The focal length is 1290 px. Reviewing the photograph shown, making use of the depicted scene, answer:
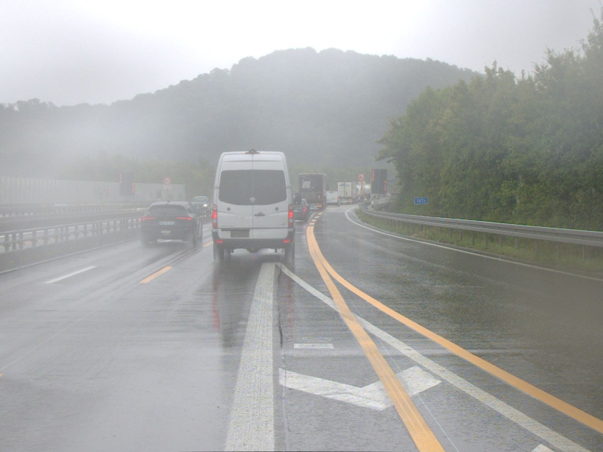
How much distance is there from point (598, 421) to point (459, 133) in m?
59.3

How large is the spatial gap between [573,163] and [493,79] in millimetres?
16602

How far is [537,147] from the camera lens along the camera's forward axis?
51.3 m

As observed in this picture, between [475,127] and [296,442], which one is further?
[475,127]

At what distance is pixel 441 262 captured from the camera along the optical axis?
5148 centimetres

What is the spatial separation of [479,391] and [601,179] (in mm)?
28580

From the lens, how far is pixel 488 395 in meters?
10.1

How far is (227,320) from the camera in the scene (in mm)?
29977

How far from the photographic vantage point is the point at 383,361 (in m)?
12.0

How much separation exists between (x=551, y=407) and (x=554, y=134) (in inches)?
1499

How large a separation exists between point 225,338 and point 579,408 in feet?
68.4

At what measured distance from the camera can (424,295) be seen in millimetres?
51322

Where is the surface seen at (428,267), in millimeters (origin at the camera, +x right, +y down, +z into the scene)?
(5031, 1630, 51354)

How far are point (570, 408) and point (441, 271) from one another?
4214cm

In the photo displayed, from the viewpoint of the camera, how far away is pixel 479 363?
12.0 metres

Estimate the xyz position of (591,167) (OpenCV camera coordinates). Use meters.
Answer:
(8.82, -1.78, 39.39)

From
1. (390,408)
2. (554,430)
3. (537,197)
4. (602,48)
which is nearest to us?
(554,430)

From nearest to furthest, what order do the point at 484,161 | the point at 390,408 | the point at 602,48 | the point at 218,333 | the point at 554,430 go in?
the point at 554,430, the point at 390,408, the point at 218,333, the point at 602,48, the point at 484,161

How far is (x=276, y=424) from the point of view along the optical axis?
8746 millimetres

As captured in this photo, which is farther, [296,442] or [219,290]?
[219,290]

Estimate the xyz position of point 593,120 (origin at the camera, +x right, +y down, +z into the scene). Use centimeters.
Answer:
(921, -330, 4087)

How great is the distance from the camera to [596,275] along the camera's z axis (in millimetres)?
26431

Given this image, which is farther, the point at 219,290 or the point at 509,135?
the point at 509,135
